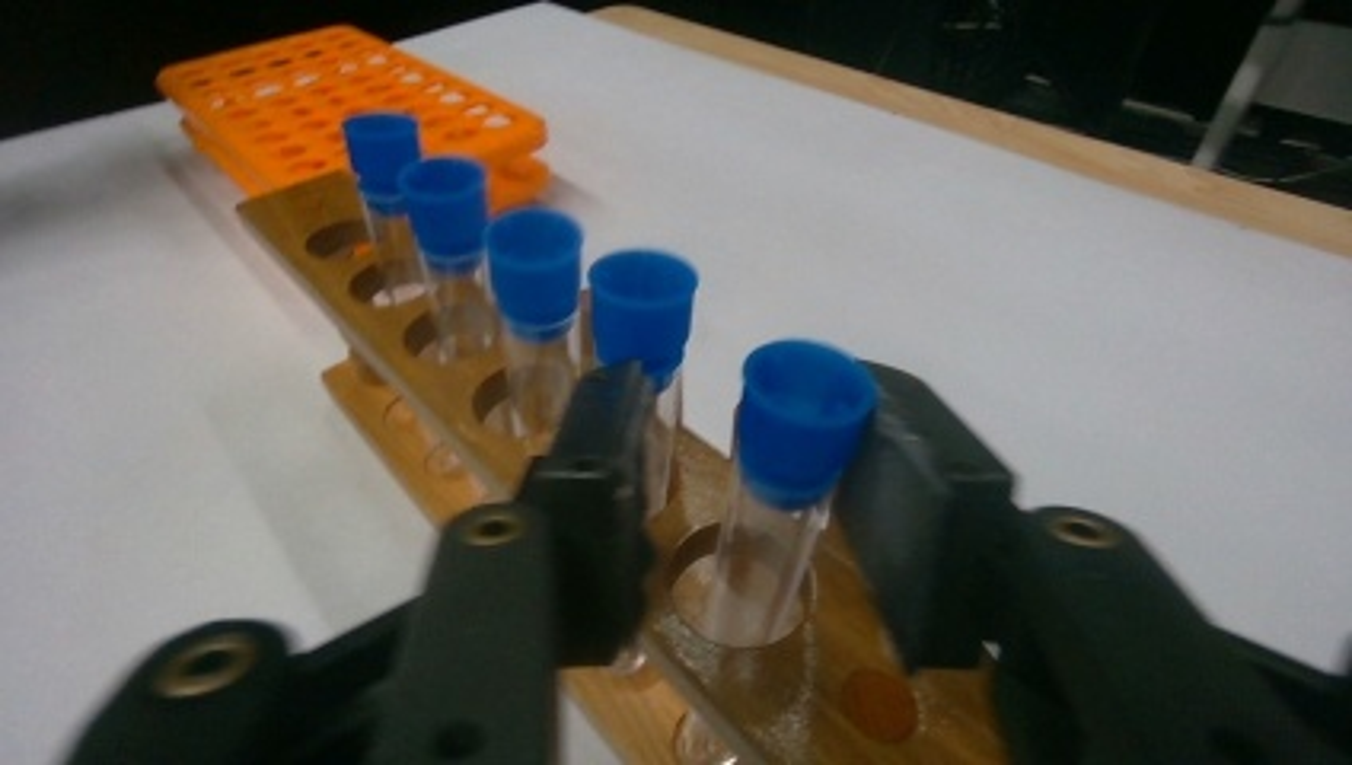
the blue cap at 808,390 real width - 14 mm
